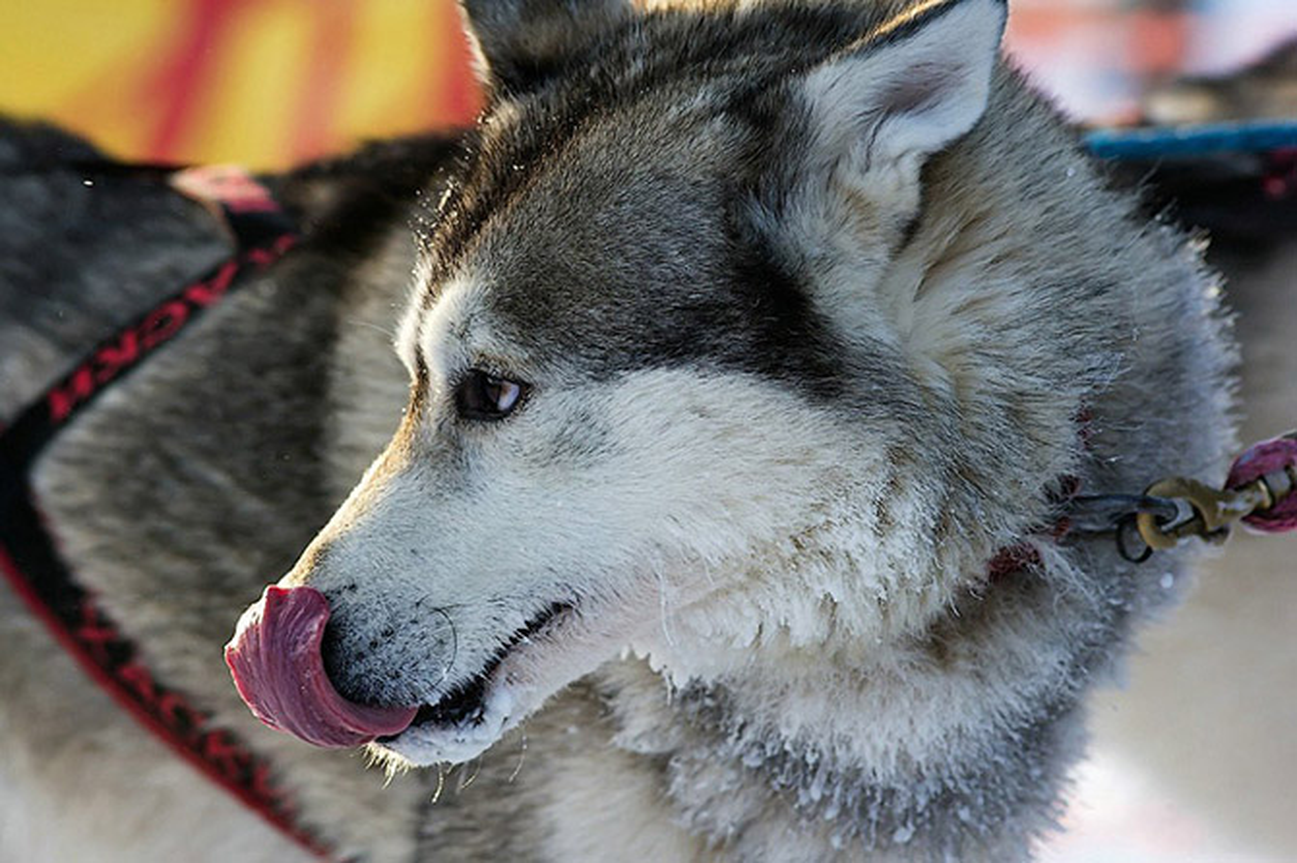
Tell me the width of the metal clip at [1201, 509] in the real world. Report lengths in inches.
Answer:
About 0.8 in
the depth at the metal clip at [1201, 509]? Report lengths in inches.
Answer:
About 26.7 in
